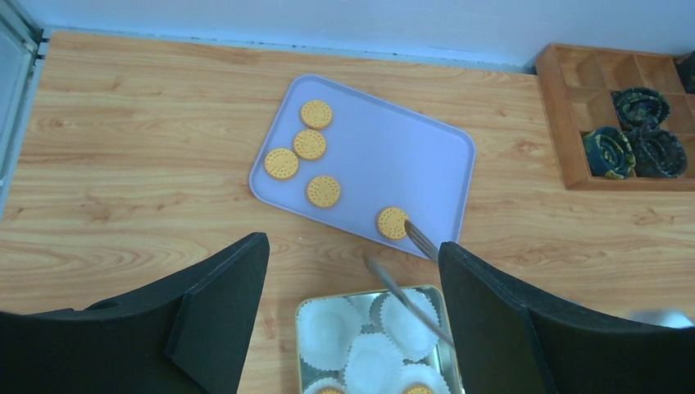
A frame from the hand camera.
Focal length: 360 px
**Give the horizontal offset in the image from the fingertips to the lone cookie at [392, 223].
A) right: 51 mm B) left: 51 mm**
A

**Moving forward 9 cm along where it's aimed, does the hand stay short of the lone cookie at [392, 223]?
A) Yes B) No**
A

